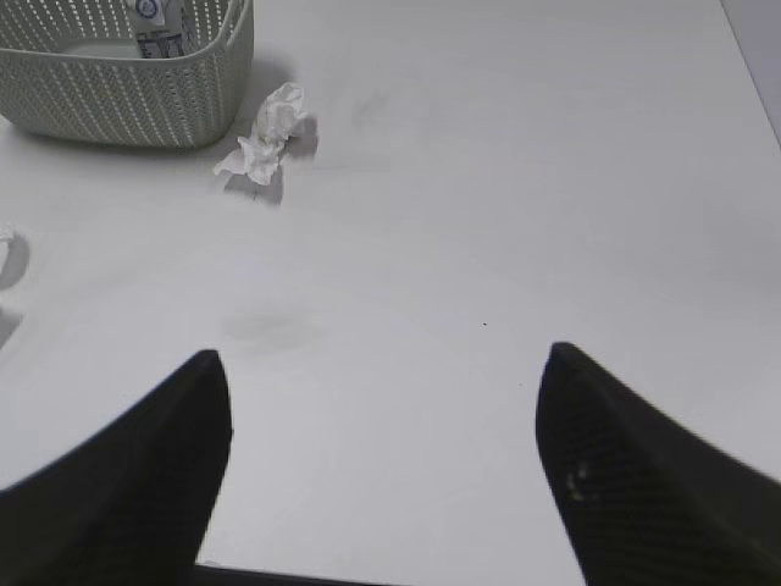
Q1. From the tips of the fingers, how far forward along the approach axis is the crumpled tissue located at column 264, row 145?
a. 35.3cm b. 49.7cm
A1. a.

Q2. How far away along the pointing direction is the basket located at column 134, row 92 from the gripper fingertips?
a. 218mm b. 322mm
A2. b.

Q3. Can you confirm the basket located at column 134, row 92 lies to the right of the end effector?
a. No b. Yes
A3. a.

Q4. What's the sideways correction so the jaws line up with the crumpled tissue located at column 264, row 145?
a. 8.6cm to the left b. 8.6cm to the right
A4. a.

